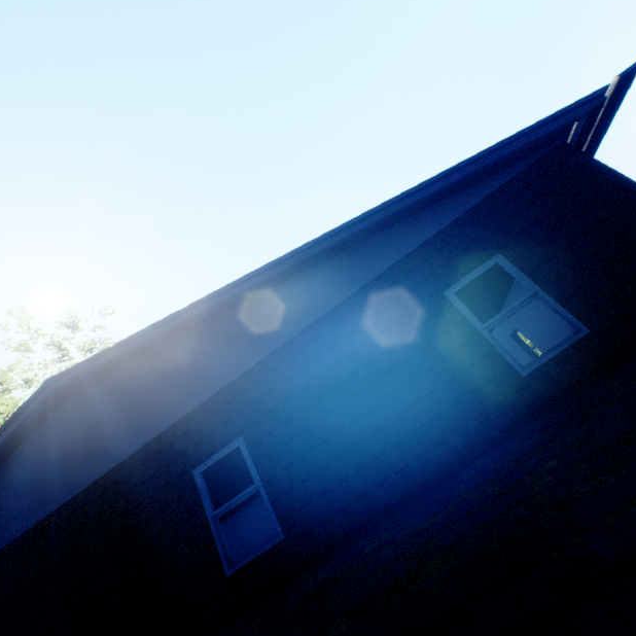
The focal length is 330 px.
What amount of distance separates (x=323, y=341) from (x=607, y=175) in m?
5.00

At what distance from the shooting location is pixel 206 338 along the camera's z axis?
640 centimetres

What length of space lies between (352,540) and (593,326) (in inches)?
167

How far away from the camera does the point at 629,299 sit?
14.1 feet

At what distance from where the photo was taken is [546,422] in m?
3.87

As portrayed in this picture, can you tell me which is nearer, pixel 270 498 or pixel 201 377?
pixel 270 498

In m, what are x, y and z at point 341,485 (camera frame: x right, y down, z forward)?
(0.33, 2.37, 4.70)

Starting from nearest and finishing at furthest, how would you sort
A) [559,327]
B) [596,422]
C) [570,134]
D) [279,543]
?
[596,422]
[279,543]
[570,134]
[559,327]

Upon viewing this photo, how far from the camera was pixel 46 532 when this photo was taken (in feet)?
20.0

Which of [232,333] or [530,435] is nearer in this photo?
[530,435]

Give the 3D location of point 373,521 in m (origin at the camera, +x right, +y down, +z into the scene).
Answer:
(0.73, 2.70, 4.42)

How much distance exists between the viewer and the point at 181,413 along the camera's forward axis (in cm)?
600

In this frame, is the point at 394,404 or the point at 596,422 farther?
the point at 394,404

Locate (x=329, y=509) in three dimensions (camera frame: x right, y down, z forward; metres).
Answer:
(0.16, 2.68, 4.64)

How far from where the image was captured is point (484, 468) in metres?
3.81

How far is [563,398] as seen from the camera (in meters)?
4.18

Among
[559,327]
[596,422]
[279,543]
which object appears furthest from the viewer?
[559,327]

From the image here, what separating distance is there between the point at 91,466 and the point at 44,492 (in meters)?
1.16

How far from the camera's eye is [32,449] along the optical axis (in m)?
6.92

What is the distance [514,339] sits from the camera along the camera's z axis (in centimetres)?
1197

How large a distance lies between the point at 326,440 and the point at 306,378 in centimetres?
102

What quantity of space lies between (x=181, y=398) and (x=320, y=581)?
3.75 m

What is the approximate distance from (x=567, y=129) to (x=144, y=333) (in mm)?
8016
